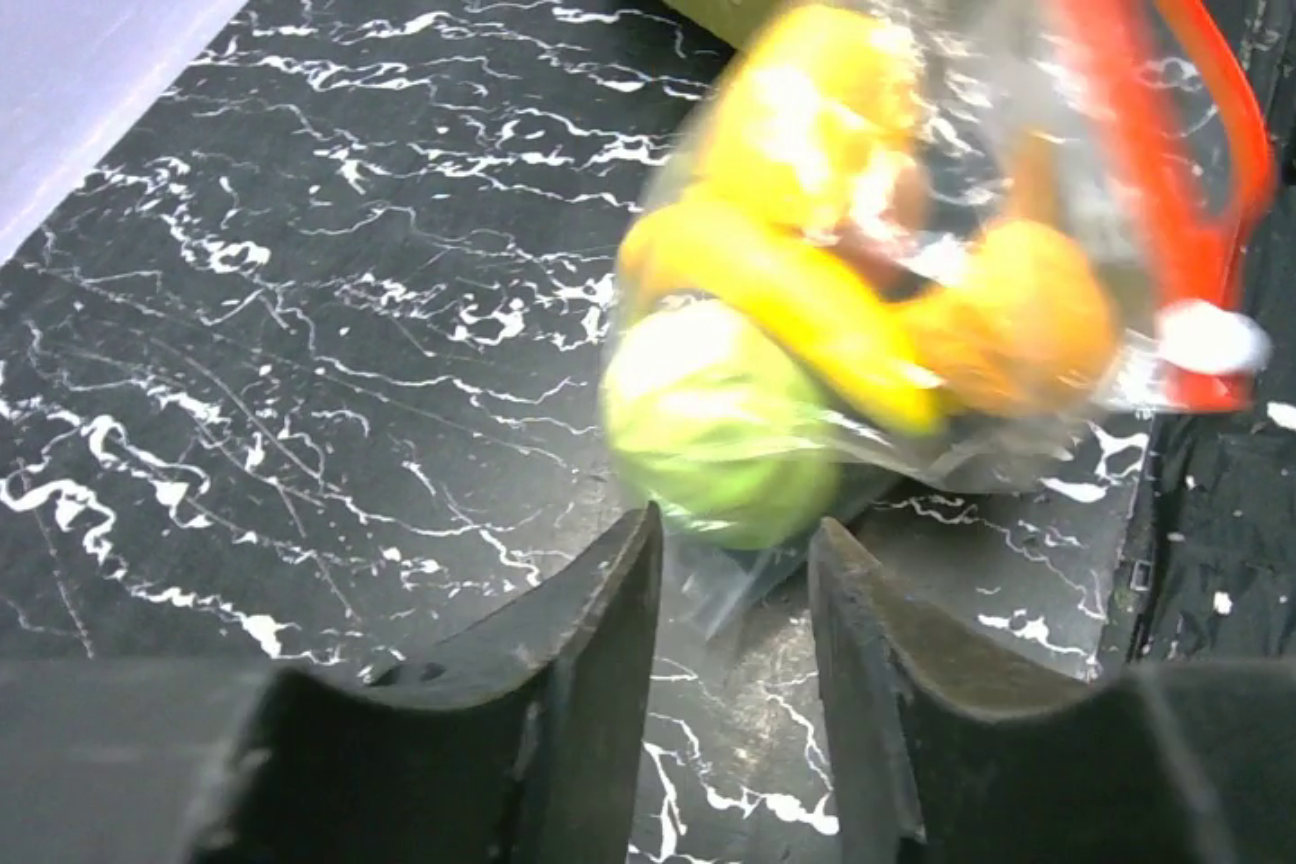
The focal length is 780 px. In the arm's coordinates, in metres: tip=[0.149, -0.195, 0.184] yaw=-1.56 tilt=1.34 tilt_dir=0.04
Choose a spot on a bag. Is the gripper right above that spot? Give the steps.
Bag: pixel (927, 278)
Spot straight below the gripper: (800, 691)
Error right in the image ≈ 0.051 m
Error up in the image ≈ 0.094 m
Image right, in the arm's axes = (cos(yaw), sin(yaw)) = (cos(-1.56), sin(-1.56)) = (0.011, -1.000)
Image up, in the arm's axes = (-sin(yaw), cos(yaw)) = (1.000, 0.011)
Move = error right * image right + error up * image up = 0.051 * (0.011, -1.000) + 0.094 * (1.000, 0.011) = (0.095, -0.050) m
Target = tip + move = (0.149, -0.195) + (0.095, -0.050) = (0.244, -0.245) m
Length of the move = sqrt(0.095^2 + (-0.050)^2) = 0.107 m
Lined up (within 0.02 m)? 0.107 >= 0.02, so no
